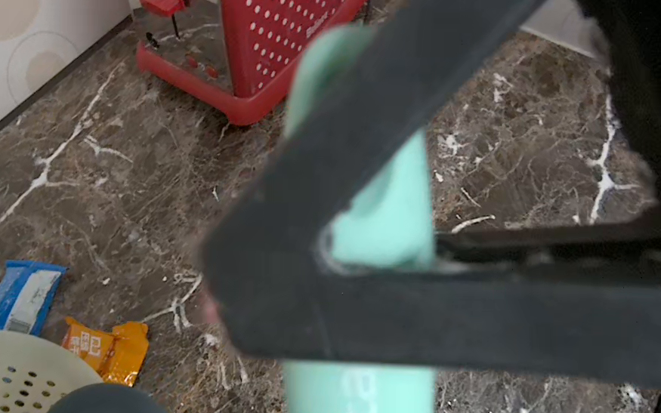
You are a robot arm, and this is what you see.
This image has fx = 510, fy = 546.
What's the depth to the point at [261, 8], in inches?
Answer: About 19.6 in
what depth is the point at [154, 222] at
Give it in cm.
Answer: About 51.0 cm
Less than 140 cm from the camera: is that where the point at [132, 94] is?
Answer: Yes
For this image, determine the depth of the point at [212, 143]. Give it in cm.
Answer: About 56.9 cm
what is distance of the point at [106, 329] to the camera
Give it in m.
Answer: About 0.449 m
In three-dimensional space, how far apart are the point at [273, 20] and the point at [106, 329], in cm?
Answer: About 32.3 cm
